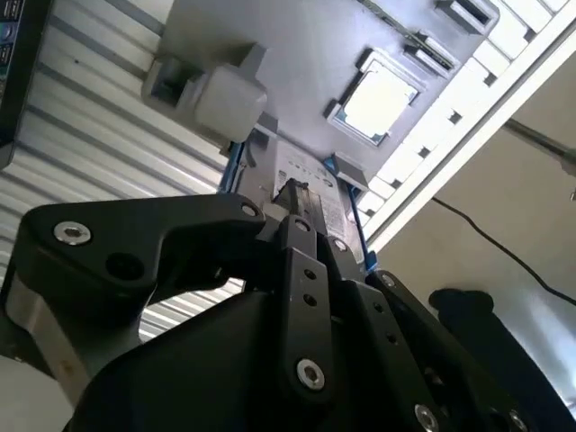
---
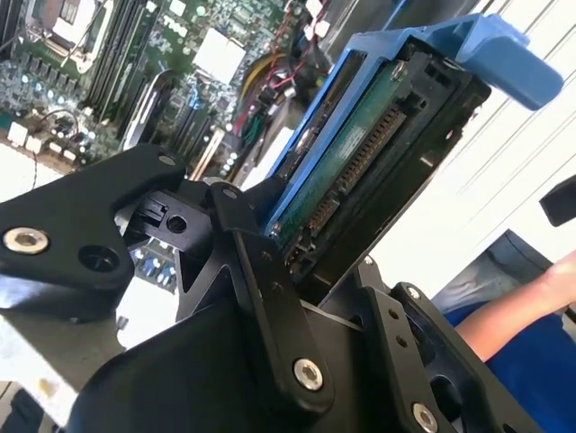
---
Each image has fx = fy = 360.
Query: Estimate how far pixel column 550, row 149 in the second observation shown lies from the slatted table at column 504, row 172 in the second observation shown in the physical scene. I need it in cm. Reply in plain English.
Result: The Euclidean distance from the slatted table at column 504, row 172 in the second observation shown to pixel column 550, row 149 in the second observation shown measures 6.0 centimetres.
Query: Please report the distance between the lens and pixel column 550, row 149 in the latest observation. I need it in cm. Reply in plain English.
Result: Measured from the camera, pixel column 550, row 149 in the latest observation is 45.4 centimetres away.
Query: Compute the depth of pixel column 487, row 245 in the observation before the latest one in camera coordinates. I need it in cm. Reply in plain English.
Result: Pixel column 487, row 245 in the observation before the latest one sits 141.8 centimetres from the camera.
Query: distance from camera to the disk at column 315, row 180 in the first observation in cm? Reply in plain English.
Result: The camera is separated from the disk at column 315, row 180 in the first observation by 28.4 centimetres.
